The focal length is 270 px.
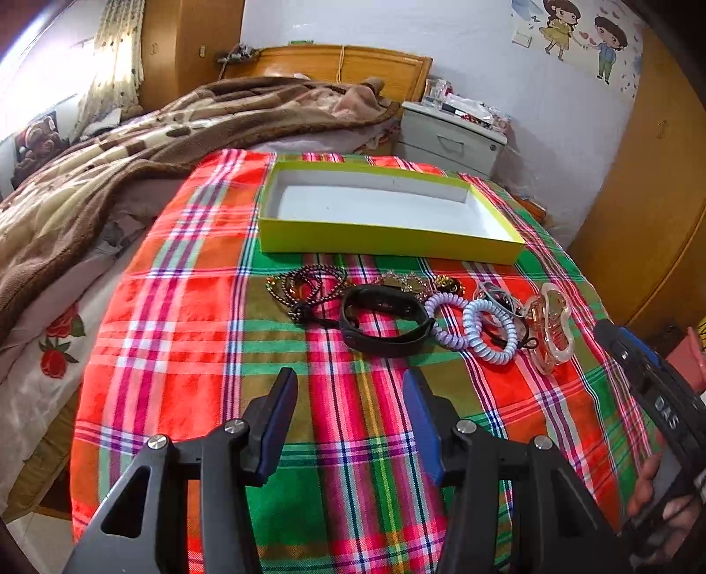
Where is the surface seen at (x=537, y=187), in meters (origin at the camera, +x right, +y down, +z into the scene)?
(0.980, -0.604, 1.065)

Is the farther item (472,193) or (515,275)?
(472,193)

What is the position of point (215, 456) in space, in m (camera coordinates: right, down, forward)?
(-0.038, 0.043, 0.061)

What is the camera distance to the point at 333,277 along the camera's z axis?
0.218 m

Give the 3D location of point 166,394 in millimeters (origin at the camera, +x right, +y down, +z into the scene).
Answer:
(-111, 55, 130)

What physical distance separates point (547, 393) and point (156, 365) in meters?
0.289

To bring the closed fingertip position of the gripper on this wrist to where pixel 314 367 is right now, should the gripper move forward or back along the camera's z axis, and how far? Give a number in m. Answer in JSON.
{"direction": "forward", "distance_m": 0.034}

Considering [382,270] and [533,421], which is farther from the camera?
[382,270]

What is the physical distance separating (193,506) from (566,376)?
11.69 inches

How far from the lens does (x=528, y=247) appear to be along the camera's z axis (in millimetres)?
314

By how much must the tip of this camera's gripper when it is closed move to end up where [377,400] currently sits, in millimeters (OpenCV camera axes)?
(18, 23, 24)

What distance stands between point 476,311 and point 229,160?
0.400 metres

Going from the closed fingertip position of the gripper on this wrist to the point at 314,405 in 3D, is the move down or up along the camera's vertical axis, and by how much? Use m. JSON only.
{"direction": "down", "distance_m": 0.024}

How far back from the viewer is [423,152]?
879mm

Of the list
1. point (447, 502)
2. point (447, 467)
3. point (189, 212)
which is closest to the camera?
point (447, 467)

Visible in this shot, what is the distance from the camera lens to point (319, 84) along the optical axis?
93.2 centimetres

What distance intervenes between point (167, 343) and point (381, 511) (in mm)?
167

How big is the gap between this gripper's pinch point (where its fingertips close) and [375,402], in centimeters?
3.7

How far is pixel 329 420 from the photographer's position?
0.143 m

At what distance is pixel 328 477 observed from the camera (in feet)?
0.394

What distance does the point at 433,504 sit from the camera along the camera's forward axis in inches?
4.51

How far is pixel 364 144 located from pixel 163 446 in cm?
93.5

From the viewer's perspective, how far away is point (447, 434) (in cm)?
7.4

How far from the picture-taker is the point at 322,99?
2.923 feet

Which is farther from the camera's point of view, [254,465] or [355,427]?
[355,427]

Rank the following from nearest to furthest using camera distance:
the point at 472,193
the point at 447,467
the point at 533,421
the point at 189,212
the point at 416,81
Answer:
1. the point at 447,467
2. the point at 533,421
3. the point at 189,212
4. the point at 472,193
5. the point at 416,81

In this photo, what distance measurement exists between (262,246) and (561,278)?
370mm
